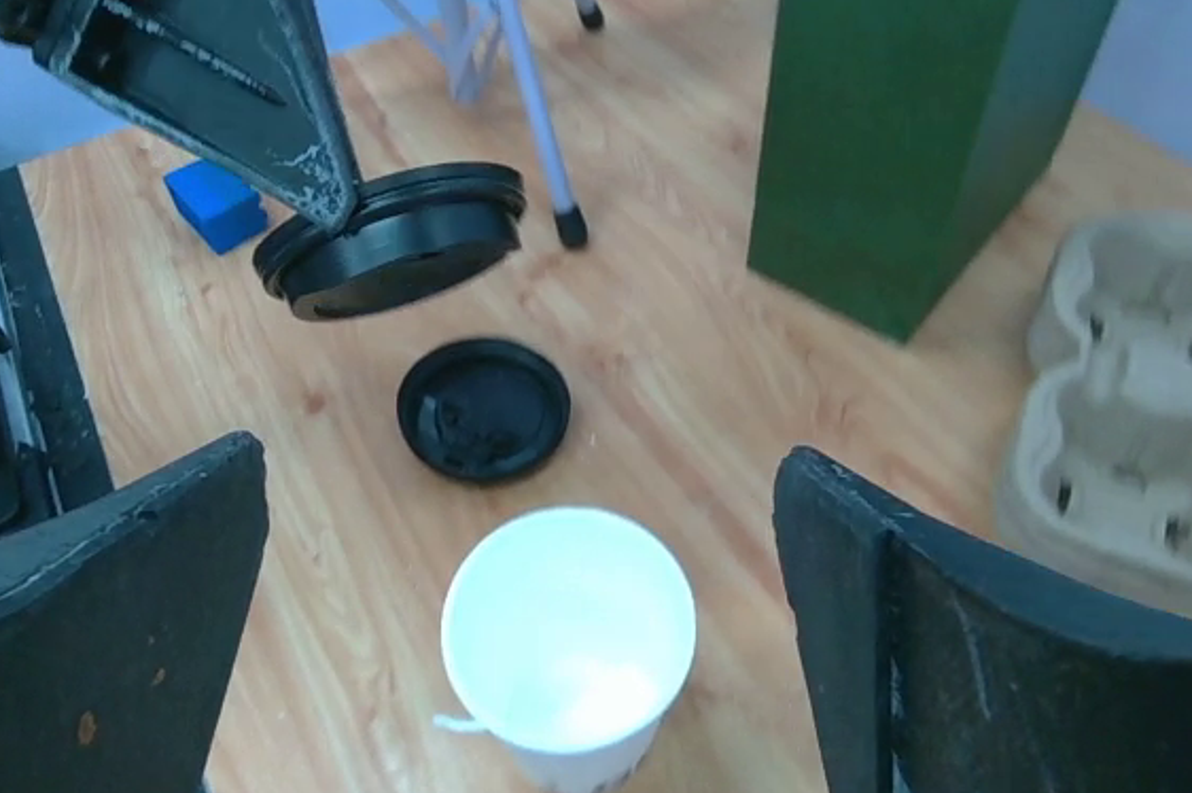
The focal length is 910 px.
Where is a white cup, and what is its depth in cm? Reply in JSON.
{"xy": [567, 620], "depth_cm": 32.5}
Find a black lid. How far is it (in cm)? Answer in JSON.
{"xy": [486, 395], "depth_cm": 50.2}
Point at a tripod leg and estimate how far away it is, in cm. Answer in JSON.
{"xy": [573, 232], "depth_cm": 58.5}
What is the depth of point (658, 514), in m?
0.465
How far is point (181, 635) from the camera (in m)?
0.116
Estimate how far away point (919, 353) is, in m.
0.523
